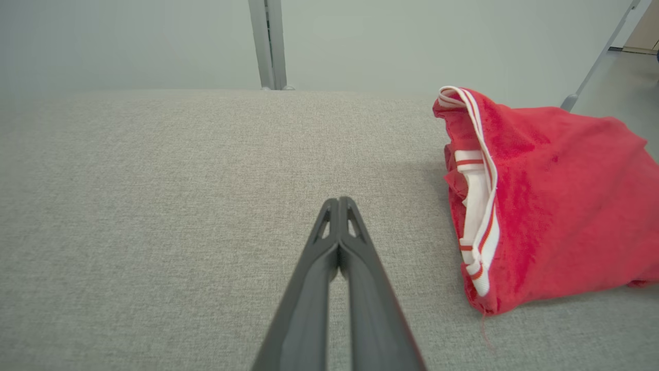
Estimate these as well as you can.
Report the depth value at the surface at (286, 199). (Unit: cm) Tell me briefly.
Relative to the camera, the surface at (286, 199) sits at a depth of 21.8 centimetres.
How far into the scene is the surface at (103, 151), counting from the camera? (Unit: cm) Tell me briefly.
Along the camera's viewing axis, the surface at (103, 151) is 25.6 centimetres out.
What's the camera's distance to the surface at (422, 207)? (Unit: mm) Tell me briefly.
Relative to the camera, the surface at (422, 207) sits at a depth of 222 millimetres.
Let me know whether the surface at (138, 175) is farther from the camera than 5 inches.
Yes
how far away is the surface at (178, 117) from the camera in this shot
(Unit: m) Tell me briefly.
The z-distance from the camera to the surface at (178, 117) is 0.314 metres.
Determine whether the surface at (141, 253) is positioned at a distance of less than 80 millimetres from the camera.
No
